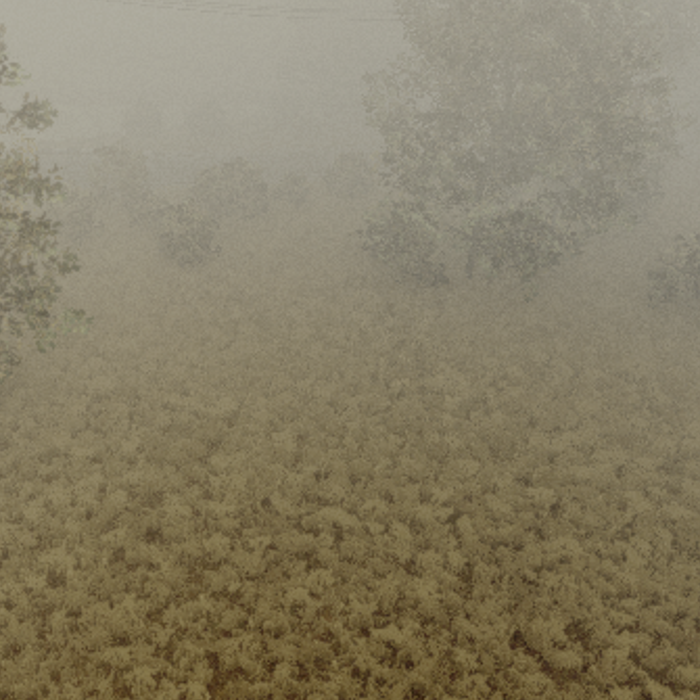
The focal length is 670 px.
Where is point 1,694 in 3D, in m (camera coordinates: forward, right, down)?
(11.55, -6.27, 6.16)

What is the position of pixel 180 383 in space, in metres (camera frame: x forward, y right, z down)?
(21.33, -5.57, 1.06)

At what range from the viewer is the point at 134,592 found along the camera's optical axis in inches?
517

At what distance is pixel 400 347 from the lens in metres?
24.6

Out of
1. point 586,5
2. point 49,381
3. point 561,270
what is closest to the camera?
point 49,381

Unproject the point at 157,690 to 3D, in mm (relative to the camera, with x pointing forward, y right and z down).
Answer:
(11866, -3506, 6128)

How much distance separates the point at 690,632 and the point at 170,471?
40.7 ft

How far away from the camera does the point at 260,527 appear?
51.5ft

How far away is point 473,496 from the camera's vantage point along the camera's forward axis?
17208 millimetres

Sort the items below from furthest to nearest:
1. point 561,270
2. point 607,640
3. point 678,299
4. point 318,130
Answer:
point 318,130
point 561,270
point 678,299
point 607,640

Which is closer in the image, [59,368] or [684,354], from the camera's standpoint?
[59,368]

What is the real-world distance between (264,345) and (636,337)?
15.2 metres

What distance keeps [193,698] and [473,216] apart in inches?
821

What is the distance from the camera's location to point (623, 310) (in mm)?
30057

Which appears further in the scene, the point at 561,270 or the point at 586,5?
the point at 561,270

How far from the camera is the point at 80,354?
21732 mm

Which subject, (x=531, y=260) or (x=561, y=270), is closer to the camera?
(x=531, y=260)

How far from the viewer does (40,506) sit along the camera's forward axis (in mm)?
15425

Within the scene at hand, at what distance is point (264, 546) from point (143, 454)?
15.0 feet
